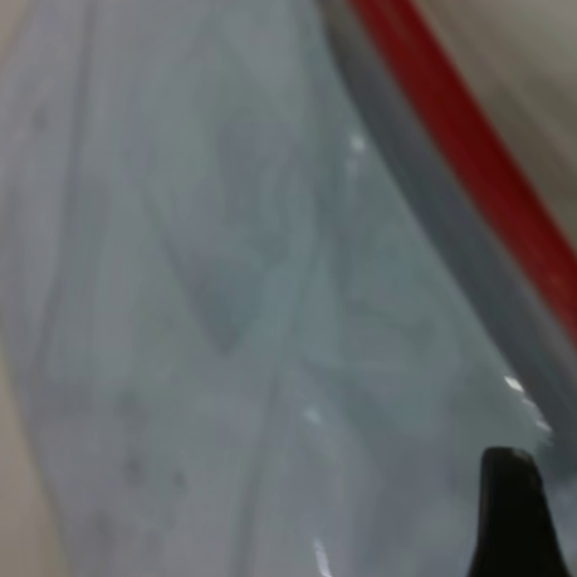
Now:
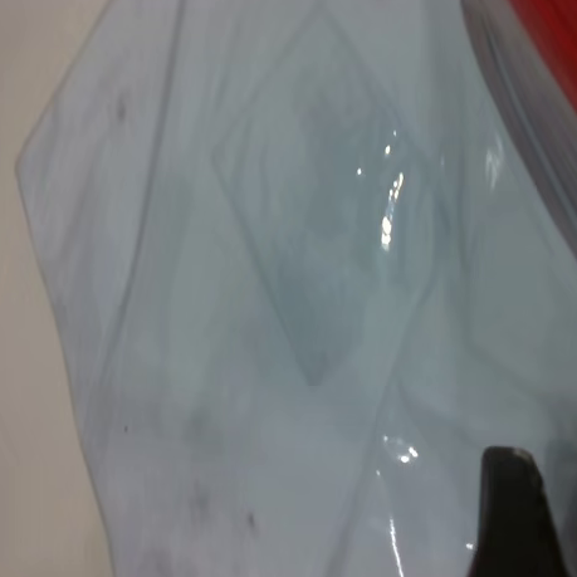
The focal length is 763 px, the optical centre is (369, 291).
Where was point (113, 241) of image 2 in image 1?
[34, 239]
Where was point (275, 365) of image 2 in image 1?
[185, 342]
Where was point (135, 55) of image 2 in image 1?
[49, 66]
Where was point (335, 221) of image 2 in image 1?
[233, 213]
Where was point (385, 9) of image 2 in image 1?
[270, 28]
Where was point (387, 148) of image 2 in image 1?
[276, 149]
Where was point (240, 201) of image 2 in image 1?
[150, 198]
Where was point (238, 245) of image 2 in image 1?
[149, 238]
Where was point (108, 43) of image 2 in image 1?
[24, 54]
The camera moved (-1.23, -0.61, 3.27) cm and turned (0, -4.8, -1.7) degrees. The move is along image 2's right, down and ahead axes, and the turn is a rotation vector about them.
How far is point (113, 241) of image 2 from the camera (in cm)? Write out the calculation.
Match in image 1: (34, 239)
Lens distortion: small
Without the rotation = (34, 239) rotated by (0, 4.8, 1.7) degrees = (109, 232)
Disparity in y = 232 - 241 = -9 px, too small to triangulate
Depth by eye ≈ 29.4 cm
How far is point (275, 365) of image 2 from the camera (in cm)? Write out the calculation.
Match in image 1: (185, 342)
Lens distortion: small
Without the rotation = (185, 342) rotated by (0, 4.8, 1.7) degrees = (250, 337)
Disparity in y = 337 - 365 = -28 px
Pixels from centre = 337 - 291 = 46 px
Depth = (focal length · move down - pixels from centre · move ahead) / disparity = (763 · (-0.61) - 46 · 3.27) / (-28) = (-465.43 - 150.42) / (-28) = -615.85 / (-28) = 22.0 cm
